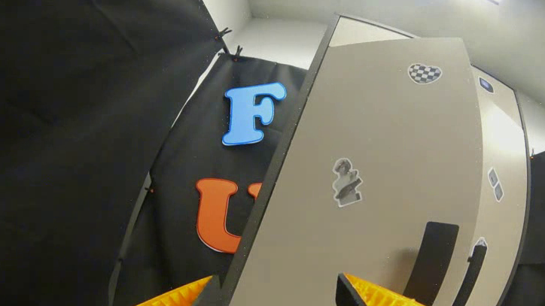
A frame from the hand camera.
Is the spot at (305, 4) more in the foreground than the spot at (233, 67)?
No
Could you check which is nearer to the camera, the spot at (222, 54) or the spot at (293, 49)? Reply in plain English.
Of the spot at (222, 54) and the spot at (293, 49), the one in front from the camera's view is the spot at (222, 54).
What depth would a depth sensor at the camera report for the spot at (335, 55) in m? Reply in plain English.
Measured from the camera, the spot at (335, 55) is 0.41 m away.
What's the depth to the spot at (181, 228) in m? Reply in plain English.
The spot at (181, 228) appears at a camera distance of 0.86 m.
